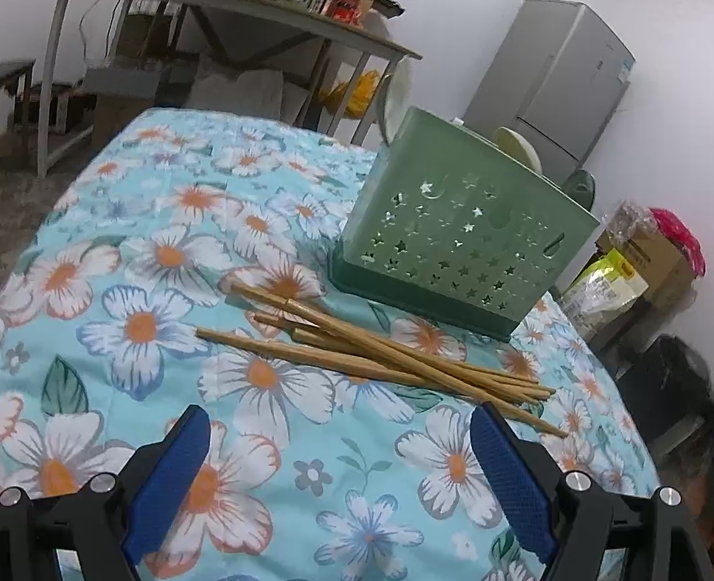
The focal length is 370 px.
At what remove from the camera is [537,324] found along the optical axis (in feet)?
1.205

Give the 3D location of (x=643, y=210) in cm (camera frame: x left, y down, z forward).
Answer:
(-136.6, -40.5, 131.8)

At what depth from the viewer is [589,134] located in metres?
1.794

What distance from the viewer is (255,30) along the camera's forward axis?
149.4 cm

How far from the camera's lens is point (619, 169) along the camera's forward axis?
1.740 metres

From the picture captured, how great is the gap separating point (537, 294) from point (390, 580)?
25.6 centimetres

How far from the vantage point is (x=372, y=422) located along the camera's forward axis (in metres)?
0.181

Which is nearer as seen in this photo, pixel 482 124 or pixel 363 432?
pixel 363 432

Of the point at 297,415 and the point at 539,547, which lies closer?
the point at 539,547

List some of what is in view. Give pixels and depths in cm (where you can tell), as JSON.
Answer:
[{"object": "grey fridge", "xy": [553, 77], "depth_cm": 154.4}, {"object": "flowered tablecloth", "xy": [149, 327], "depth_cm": 15.9}, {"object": "carton", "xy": [664, 269]}, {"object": "green perforated utensil holder", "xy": [464, 244], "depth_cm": 25.6}]

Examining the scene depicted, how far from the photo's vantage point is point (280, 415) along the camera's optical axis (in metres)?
0.161

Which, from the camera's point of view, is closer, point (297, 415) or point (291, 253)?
point (297, 415)

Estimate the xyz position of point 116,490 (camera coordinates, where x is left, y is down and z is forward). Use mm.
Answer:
(53, 44, 59)

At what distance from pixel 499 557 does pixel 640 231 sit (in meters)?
1.753

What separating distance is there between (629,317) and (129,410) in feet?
6.615

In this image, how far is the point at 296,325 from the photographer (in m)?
0.209

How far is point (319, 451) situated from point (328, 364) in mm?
53

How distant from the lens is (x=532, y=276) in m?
0.280
